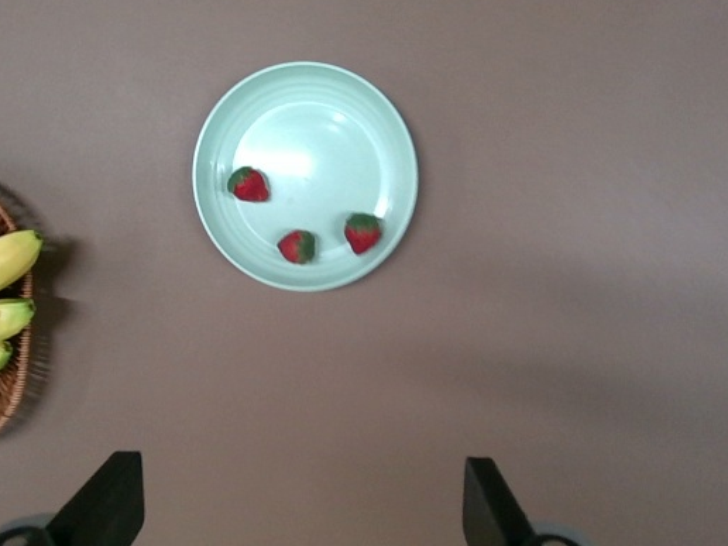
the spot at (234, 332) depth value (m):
0.525
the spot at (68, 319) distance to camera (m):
0.526
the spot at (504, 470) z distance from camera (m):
0.539
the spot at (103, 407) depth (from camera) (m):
0.538
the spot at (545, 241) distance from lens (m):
0.509
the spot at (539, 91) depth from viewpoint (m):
0.492
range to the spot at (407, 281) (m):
0.516
